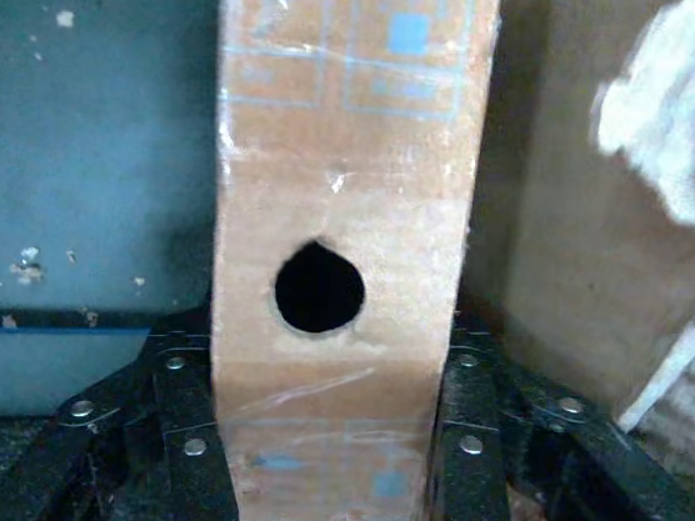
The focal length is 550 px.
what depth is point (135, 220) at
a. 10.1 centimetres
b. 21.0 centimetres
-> b.
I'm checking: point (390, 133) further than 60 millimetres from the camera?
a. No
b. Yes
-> b.
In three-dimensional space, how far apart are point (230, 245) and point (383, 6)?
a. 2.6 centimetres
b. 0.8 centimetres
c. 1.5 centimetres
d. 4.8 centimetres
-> d.
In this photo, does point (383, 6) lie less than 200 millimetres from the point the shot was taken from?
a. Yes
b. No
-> a.
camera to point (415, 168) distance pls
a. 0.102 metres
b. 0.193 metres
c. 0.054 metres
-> a.
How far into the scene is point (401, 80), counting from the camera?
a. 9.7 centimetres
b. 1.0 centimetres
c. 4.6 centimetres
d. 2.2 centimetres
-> a.
